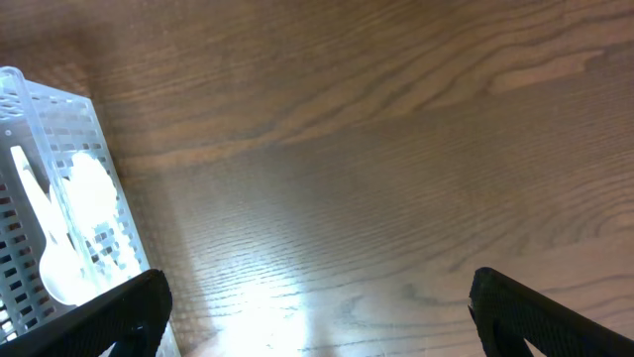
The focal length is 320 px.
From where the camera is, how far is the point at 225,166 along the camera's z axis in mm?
333

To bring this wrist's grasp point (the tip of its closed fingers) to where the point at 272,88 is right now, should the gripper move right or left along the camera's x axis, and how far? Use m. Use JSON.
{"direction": "left", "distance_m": 0.041}

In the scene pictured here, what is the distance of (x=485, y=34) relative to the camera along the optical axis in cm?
32.0

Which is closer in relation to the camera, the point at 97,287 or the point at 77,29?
the point at 97,287

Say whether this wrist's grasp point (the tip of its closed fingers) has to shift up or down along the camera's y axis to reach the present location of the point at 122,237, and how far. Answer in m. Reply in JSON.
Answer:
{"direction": "down", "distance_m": 0.024}

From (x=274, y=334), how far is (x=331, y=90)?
0.894 ft

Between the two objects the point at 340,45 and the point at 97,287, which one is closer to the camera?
the point at 97,287

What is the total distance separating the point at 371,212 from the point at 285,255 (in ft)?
0.338

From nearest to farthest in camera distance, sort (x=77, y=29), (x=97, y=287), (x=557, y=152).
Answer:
(x=97, y=287)
(x=77, y=29)
(x=557, y=152)

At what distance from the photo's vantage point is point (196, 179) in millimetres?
335

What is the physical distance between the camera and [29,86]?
242 mm

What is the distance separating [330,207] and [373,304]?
0.396 ft

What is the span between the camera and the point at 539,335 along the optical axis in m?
0.065

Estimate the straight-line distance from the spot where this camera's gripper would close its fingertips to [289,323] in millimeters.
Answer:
293

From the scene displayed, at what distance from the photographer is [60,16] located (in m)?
0.312

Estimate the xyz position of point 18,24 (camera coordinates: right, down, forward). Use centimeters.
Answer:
(-28.9, -14.9, 31.2)

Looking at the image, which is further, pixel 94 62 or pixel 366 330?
pixel 366 330

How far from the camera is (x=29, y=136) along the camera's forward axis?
1.061ft

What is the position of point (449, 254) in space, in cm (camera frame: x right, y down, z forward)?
(14.8, 8.4, 34.9)

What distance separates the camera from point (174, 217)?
0.340 meters

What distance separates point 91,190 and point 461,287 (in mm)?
384

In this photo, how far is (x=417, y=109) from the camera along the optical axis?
1.079ft

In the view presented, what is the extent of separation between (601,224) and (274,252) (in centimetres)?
35.7

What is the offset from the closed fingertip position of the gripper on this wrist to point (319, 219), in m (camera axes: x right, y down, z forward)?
(0.006, 0.011, 0.247)

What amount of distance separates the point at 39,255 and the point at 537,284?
0.536 m

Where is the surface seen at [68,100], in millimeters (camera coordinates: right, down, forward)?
(-221, -69, 287)

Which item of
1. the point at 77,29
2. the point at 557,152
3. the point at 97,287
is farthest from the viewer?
the point at 557,152
